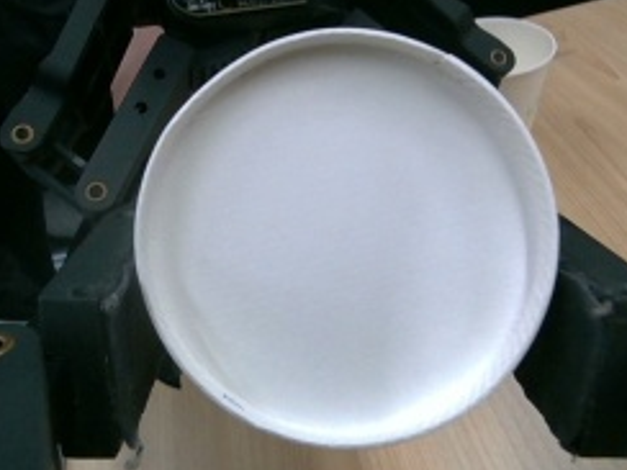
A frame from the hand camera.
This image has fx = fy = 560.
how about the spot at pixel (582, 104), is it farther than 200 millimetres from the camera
yes
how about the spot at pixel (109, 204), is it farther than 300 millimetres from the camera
no
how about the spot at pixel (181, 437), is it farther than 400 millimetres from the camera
no
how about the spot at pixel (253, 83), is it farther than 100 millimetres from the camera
no
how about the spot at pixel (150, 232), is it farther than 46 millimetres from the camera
yes
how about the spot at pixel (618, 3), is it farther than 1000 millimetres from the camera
no
